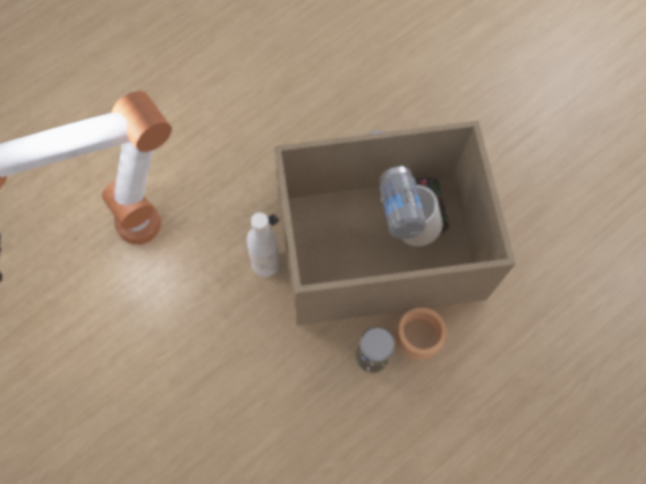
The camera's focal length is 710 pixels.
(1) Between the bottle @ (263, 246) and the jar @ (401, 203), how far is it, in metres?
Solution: 0.27
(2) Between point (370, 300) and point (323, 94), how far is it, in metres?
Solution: 0.55
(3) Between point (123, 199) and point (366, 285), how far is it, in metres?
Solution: 0.51
